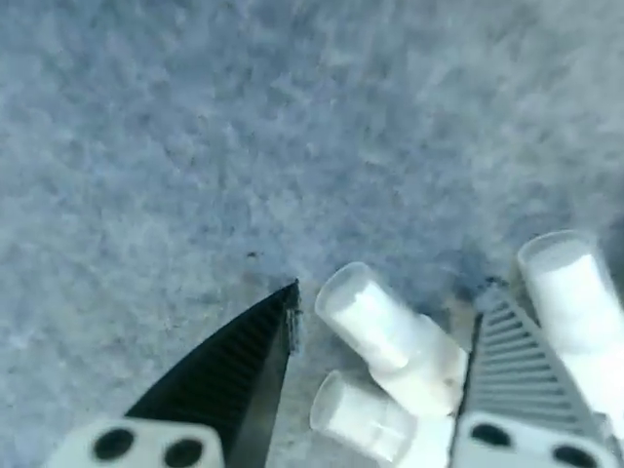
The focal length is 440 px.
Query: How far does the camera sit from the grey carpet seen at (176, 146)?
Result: about 10.7 centimeters
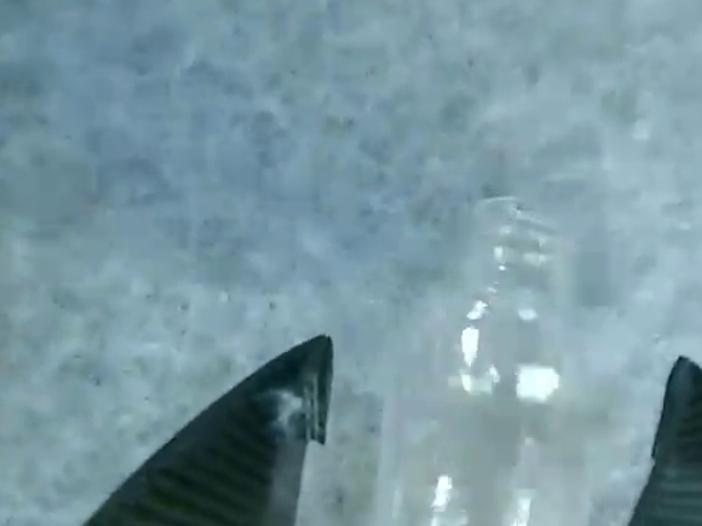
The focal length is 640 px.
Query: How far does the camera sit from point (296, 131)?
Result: about 12.5 centimeters
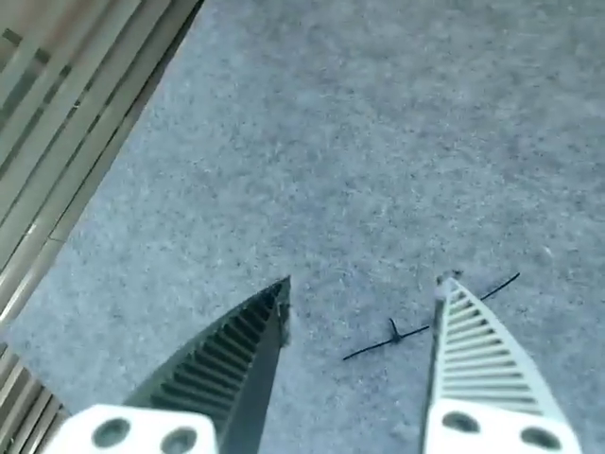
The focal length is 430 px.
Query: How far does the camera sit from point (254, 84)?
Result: about 31.9 centimeters
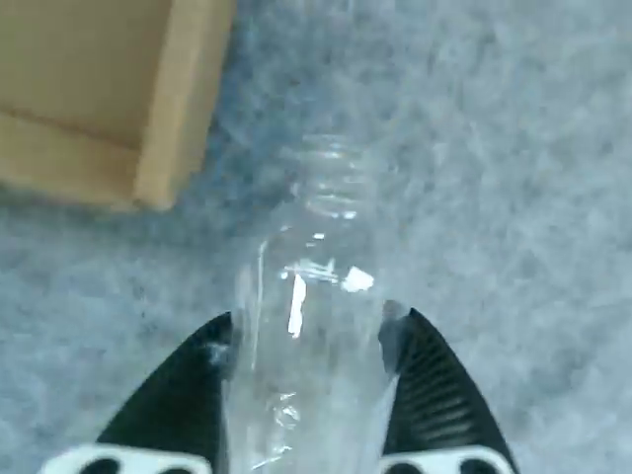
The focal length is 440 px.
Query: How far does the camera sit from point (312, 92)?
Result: about 11.9 centimeters
